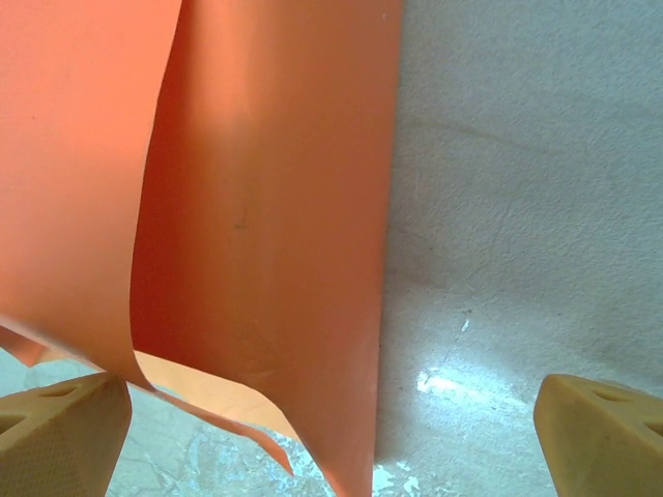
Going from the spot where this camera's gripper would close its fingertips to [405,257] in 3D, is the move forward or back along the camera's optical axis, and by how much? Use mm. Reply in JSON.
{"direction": "forward", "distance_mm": 30}

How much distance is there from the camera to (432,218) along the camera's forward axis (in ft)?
0.388

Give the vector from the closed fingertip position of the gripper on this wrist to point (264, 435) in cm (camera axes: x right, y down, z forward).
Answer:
(-2.5, 3.9, 6.2)

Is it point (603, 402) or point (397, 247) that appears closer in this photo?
point (603, 402)

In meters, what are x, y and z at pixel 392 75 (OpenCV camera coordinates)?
(0.017, -0.047, 0.111)

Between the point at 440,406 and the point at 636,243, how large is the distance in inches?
2.74

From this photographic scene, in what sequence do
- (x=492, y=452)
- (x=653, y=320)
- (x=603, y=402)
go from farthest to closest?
1. (x=492, y=452)
2. (x=653, y=320)
3. (x=603, y=402)

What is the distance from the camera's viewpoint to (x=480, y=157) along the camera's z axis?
0.362 ft

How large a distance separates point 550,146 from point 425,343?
0.065m

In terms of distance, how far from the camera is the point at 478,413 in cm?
12.0

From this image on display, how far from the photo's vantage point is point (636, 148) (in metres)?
0.095

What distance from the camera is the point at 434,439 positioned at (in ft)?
0.418

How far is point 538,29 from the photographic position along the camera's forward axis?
0.101m

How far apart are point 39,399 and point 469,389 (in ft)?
0.352

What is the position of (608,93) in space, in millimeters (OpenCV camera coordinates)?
(66, -36, 96)

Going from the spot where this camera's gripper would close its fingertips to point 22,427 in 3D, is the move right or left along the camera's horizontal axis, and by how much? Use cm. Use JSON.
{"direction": "left", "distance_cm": 5.3}

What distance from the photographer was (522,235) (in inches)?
4.27

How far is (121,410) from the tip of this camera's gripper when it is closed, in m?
0.049

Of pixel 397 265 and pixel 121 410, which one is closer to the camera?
pixel 121 410

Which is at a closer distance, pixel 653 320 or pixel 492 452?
pixel 653 320

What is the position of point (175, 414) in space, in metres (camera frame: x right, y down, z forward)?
(-0.068, 0.075, 0.179)

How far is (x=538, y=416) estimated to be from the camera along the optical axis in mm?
94

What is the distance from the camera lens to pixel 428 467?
0.425ft

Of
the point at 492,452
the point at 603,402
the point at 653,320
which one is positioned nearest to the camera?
the point at 603,402

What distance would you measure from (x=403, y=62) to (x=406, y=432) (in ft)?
0.373

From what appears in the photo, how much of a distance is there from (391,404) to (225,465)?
0.084 meters

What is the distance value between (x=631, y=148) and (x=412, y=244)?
58 mm
